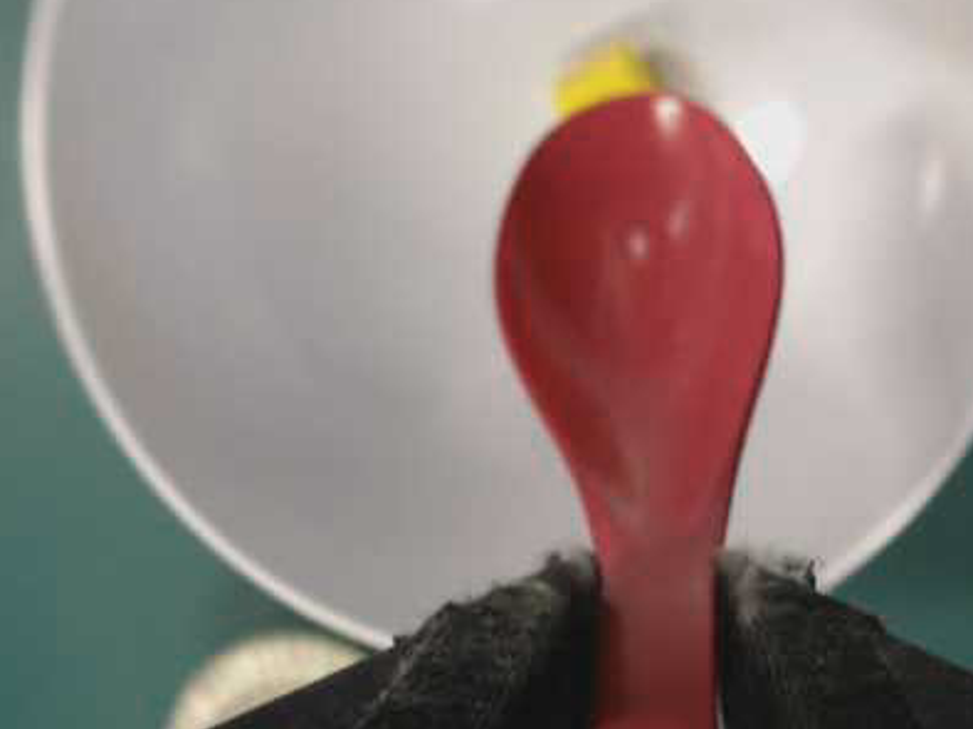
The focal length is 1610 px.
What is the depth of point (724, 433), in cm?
16.9
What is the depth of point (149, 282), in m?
0.242
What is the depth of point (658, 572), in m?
0.162
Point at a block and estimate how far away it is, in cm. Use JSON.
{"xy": [601, 75], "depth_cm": 25.4}
